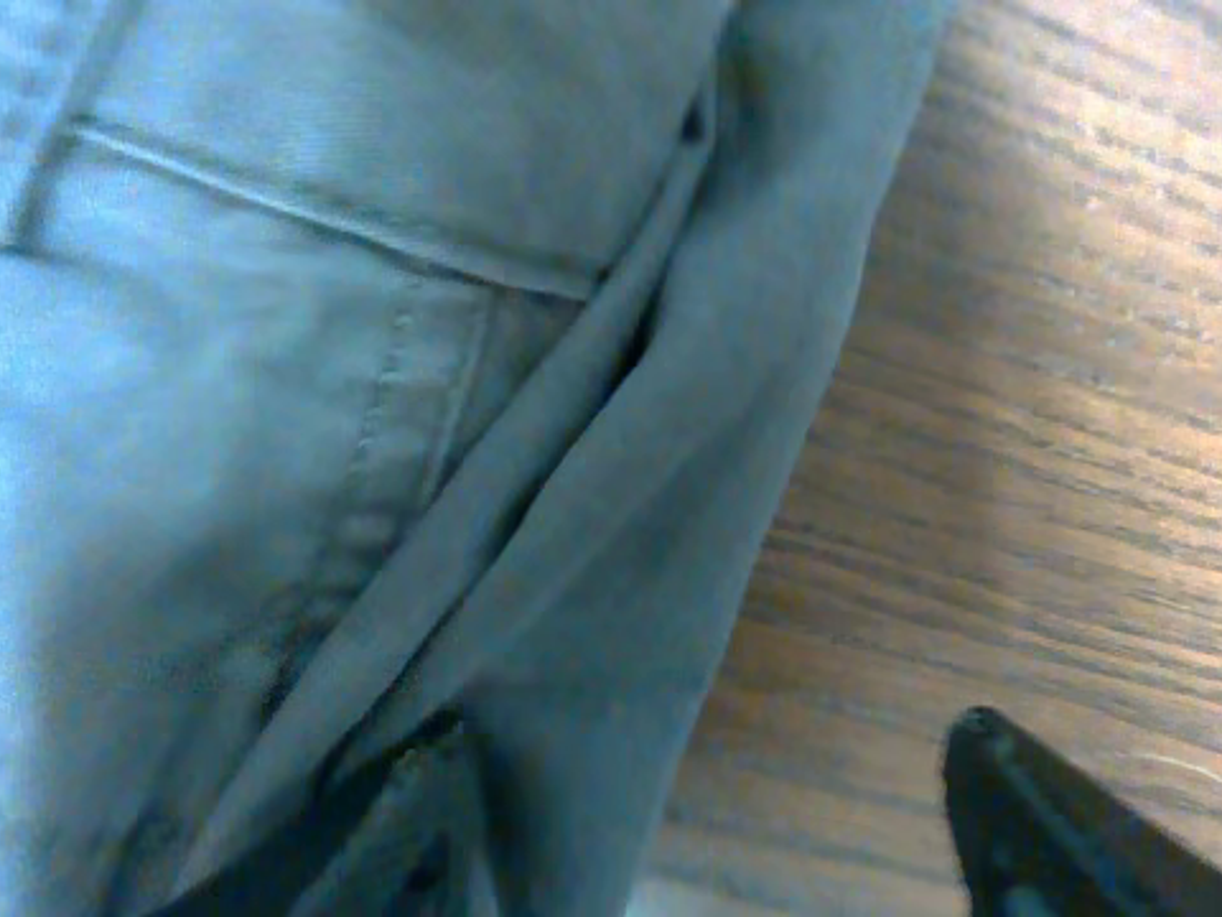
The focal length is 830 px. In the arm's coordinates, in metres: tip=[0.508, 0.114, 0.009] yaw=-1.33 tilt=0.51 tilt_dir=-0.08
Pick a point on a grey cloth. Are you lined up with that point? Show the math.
Grey cloth: at (378, 276)
Going straight down, the gripper lands at: (682, 713)
Gap right in the image ~ -0.038 m
Gap up in the image ~ 0.055 m
Image right, in the arm's axes = (cos(yaw), sin(yaw)) = (cos(-1.33), sin(-1.33)) = (0.238, -0.971)
Image up, in the arm's axes = (-sin(yaw), cos(yaw)) = (0.971, 0.238)
Move = gap right * image right + gap up * image up = -0.038 * (0.238, -0.971) + 0.055 * (0.971, 0.238) = (0.044, 0.050) m
Goal = tip + move = (0.508, 0.114) + (0.044, 0.050) = (0.552, 0.164) m
Distance to move = sqrt(0.044**2 + 0.050**2) = 0.067 m
Lined up (within 0.02 m)? 0.067 >= 0.02, so no
